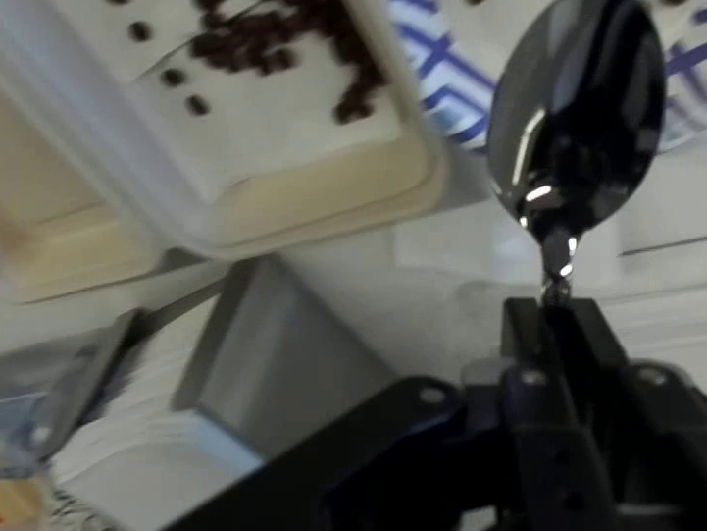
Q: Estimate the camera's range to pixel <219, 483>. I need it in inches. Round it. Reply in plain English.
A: The depth is 15 inches.
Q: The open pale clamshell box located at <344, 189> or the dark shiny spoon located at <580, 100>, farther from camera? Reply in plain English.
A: The open pale clamshell box is the more distant one.
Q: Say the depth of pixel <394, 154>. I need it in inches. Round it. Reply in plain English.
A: Depth: 14 inches.
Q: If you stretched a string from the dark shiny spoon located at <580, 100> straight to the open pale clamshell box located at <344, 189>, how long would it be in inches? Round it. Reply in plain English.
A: They're about 8 inches apart.
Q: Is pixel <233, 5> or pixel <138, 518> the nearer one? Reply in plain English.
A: Pixel <233, 5> is nearer the lens.
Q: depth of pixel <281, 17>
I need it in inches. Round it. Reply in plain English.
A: Around 12 inches.
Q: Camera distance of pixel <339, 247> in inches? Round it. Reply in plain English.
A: The camera is 16 inches from pixel <339, 247>.
